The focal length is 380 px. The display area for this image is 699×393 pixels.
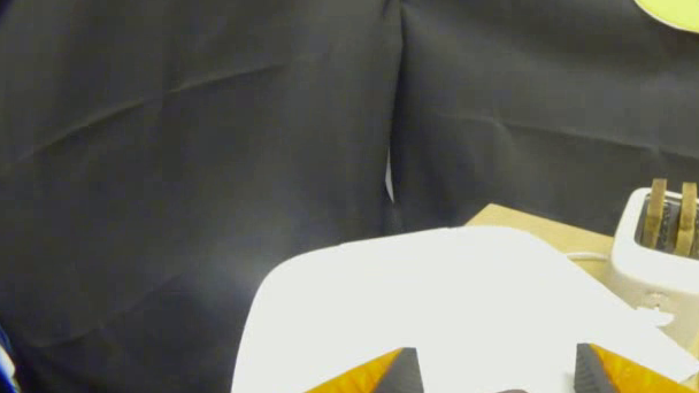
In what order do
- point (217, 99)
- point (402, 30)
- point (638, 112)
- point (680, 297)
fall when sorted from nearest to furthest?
1. point (680, 297)
2. point (638, 112)
3. point (217, 99)
4. point (402, 30)

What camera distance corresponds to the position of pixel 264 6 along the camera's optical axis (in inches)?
26.84

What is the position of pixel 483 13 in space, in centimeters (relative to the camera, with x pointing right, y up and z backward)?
(25.6, 46.5, -68.1)

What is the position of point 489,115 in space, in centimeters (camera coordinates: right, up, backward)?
(31.0, 21.4, -77.6)

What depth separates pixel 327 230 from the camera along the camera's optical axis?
97.2 cm

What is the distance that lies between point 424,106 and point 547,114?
32.5cm

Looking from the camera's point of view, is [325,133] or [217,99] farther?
[325,133]

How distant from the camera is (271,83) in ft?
2.515

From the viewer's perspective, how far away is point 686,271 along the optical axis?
0.253 metres

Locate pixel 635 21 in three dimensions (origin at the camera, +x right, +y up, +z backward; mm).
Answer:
(486, 390, -453)

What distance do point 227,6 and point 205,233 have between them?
54.6 centimetres

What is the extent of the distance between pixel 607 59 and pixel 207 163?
33.65 inches

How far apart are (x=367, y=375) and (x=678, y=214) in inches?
17.21

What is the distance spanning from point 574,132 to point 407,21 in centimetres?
52.5

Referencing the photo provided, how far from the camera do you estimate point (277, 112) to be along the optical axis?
0.799 metres

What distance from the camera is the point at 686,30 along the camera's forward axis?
384 millimetres

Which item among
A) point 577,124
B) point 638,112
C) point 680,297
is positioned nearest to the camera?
point 680,297

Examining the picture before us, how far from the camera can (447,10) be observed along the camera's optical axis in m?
0.742

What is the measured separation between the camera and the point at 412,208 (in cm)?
109.0

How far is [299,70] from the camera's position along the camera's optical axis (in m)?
0.784

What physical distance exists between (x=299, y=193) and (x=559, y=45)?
0.695 m

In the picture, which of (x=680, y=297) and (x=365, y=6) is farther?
(x=365, y=6)

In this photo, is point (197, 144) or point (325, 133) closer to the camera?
point (197, 144)
